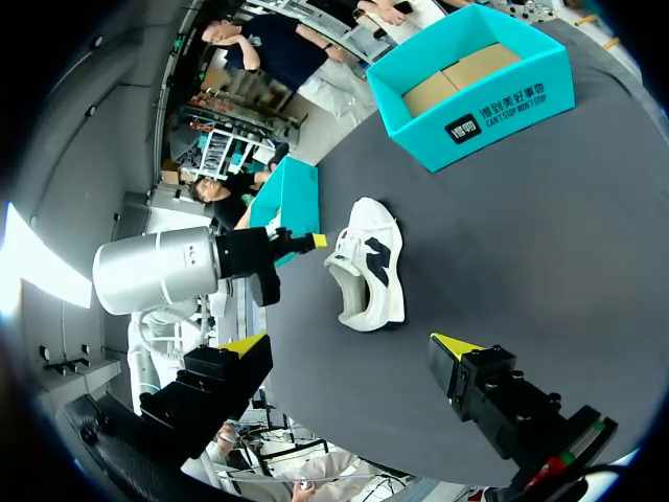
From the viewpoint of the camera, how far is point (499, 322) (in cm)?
27.5

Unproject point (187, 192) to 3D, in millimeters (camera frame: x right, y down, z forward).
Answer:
(-3782, -1495, 3892)

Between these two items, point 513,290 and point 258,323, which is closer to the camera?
point 513,290

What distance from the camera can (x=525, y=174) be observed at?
260mm

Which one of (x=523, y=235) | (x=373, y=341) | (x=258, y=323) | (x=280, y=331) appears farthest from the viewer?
(x=258, y=323)

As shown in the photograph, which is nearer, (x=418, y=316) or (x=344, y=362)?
(x=418, y=316)

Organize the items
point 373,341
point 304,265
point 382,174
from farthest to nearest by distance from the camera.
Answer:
point 304,265 > point 382,174 > point 373,341

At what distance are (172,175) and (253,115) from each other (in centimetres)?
231.5

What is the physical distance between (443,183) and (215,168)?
13.796ft

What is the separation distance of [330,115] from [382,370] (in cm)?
295.6

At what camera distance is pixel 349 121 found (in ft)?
6.84

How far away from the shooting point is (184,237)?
8.43 inches

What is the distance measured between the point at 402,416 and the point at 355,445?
0.688 ft

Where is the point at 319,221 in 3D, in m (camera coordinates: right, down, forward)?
(-0.103, -0.118, 0.704)

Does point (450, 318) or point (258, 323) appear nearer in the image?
point (450, 318)

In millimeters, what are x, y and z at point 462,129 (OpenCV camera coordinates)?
(186, -214, 286)

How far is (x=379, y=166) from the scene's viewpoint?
52.5 centimetres

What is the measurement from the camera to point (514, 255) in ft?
0.89

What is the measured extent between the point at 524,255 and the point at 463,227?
0.12 metres

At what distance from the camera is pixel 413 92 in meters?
0.45

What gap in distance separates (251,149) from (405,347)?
3.89 m

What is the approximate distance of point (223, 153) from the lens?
9.673ft

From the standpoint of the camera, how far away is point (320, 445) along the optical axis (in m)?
1.48
